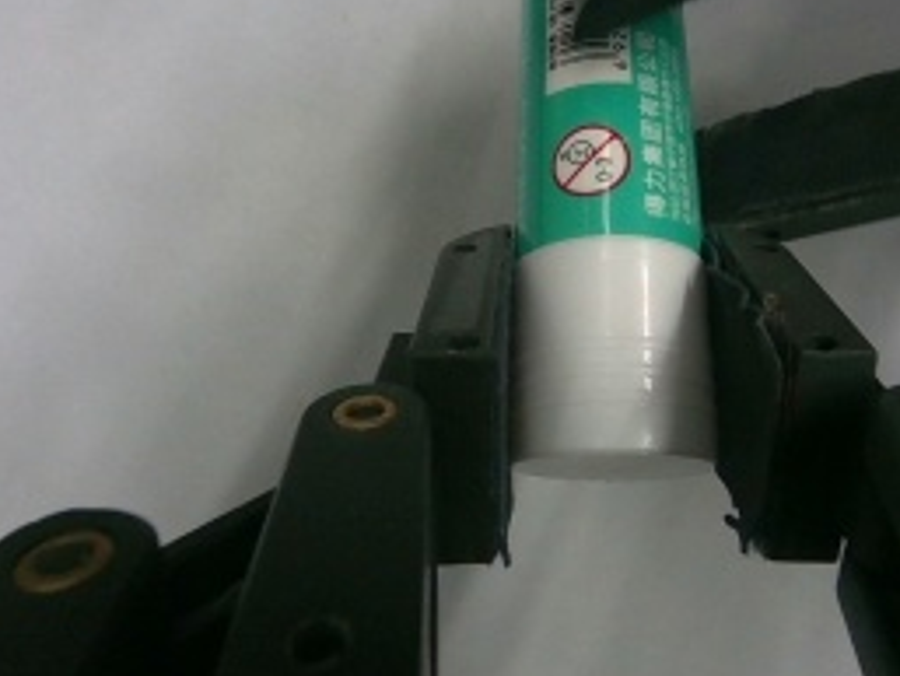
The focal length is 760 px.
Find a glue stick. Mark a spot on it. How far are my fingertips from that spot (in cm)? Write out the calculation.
Where the fingertips would meet: at (604, 310), depth ≈ 11.2 cm
Glue stick: at (614, 422), depth ≈ 7.3 cm
Ahead = object depth − fingertip depth = 7.3 − 11.2 = -3.9 cm
Right of the fingertips ≈ -0.3 cm
Down from the fingertips ≈ 0.8 cm
Total distance = √(ahead² + right² + down²) = √((-3.9)² + (-0.3)² + 0.8²) = 4.0 cm
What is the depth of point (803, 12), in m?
0.191
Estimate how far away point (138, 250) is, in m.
0.159
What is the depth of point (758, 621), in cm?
14.9
